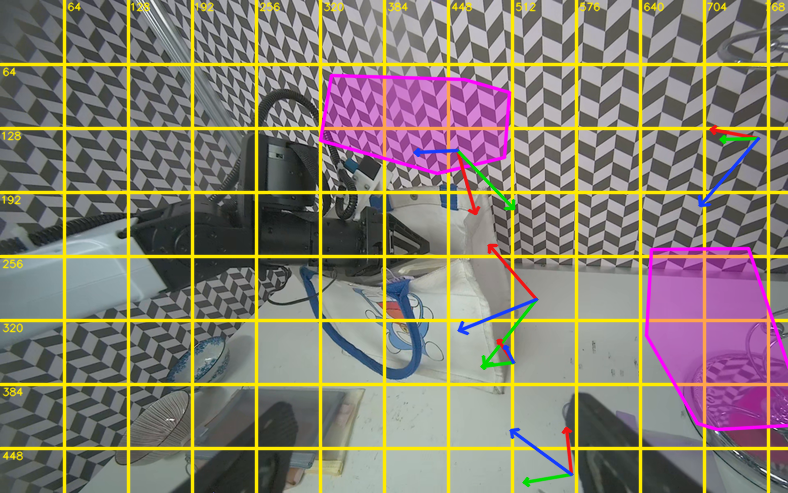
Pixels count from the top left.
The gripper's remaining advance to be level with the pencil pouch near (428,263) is 22.2 cm.
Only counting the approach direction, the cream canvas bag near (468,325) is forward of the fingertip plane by 21.4 cm.
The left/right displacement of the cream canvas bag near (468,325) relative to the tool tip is 6.3 cm right.
